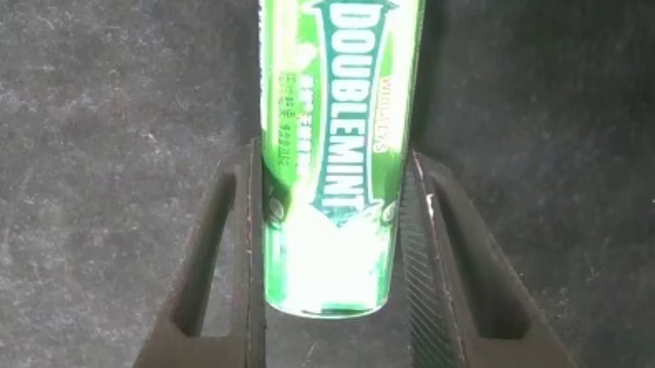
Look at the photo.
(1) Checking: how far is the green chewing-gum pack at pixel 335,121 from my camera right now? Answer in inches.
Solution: 4.1 inches, roughly.
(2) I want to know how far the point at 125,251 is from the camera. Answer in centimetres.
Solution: Depth: 13.5 centimetres.
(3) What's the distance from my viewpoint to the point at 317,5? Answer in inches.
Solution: Approximately 3.7 inches.
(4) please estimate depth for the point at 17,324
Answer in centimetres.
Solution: Depth: 14.5 centimetres.
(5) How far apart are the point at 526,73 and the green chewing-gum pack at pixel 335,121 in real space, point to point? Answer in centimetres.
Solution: Approximately 4.4 centimetres.
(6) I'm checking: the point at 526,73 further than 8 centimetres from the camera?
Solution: yes
